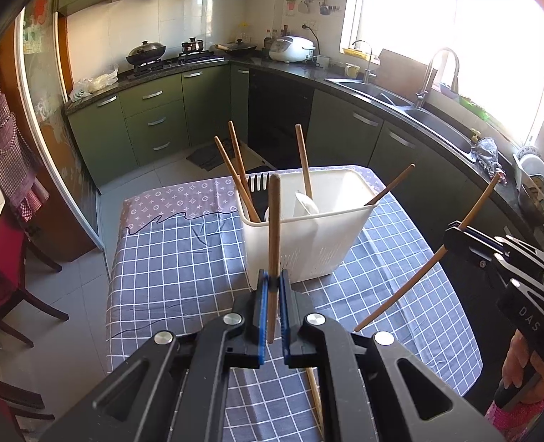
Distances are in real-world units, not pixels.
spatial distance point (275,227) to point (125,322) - 0.298 m.
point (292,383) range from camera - 0.220 m.
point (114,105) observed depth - 1.048 m.
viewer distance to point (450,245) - 0.121 m.
